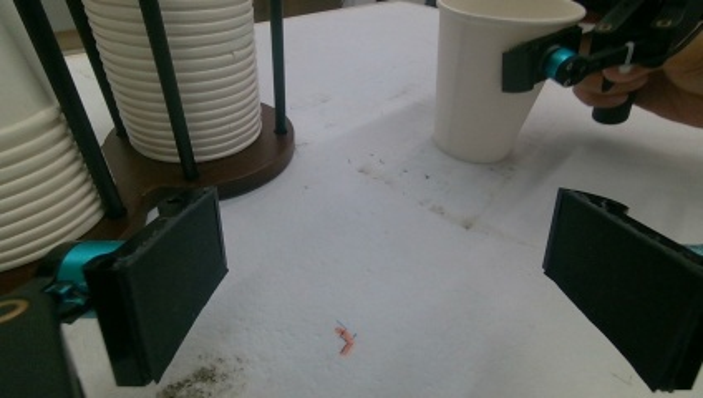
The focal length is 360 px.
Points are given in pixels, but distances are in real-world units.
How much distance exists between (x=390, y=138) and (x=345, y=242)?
4.24 inches

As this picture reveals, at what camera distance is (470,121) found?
0.729 ft

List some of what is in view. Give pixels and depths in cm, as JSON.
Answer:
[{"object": "small red scrap", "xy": [349, 345], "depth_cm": 13.2}]

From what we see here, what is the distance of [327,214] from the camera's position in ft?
0.61

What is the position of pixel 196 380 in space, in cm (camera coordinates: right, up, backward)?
(-5.1, -6.0, -11.7)

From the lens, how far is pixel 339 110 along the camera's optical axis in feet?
0.93

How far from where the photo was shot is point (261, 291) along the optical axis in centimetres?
14.7

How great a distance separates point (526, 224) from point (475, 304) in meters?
0.07

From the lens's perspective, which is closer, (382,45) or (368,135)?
(368,135)

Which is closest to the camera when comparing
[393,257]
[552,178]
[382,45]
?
[393,257]

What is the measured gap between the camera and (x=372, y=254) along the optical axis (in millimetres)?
168

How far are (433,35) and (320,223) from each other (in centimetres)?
40.4

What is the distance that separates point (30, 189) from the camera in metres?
0.13

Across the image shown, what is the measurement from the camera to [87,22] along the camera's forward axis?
16.7 cm

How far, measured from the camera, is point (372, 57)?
1.279 ft

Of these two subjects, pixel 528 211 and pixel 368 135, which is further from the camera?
pixel 368 135

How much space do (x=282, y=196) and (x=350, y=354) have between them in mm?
94

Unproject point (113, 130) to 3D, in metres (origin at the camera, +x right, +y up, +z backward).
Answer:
(-0.142, 0.041, -0.213)
